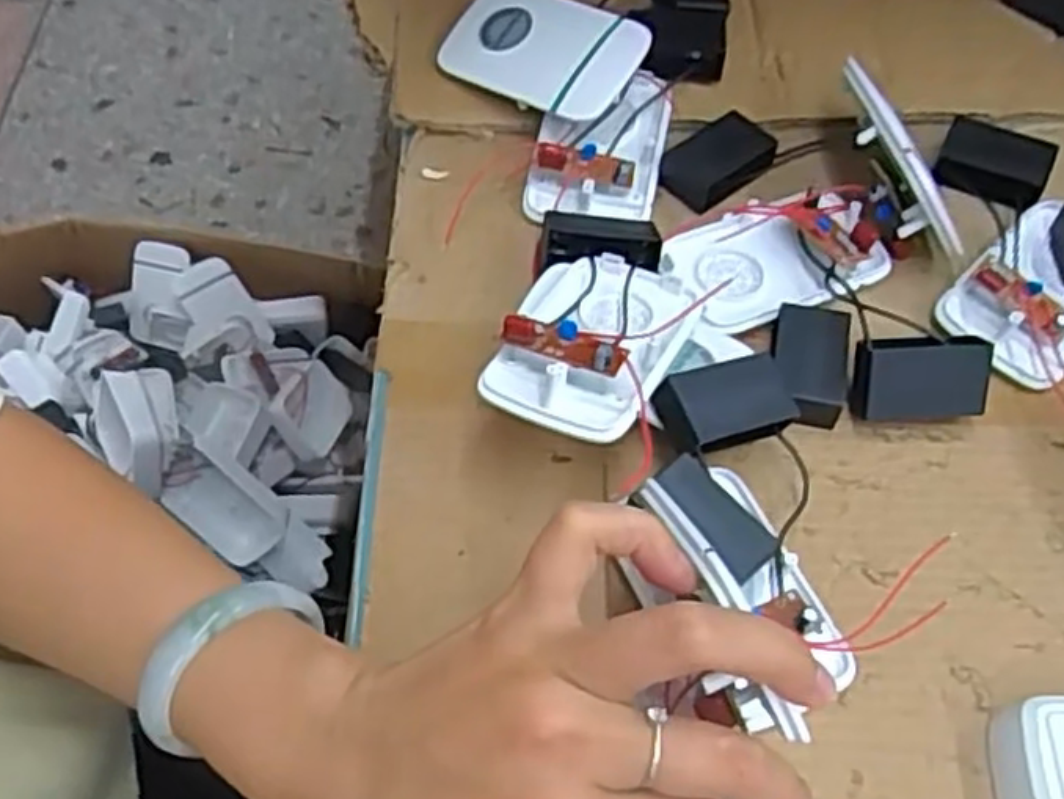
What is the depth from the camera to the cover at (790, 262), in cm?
43.6
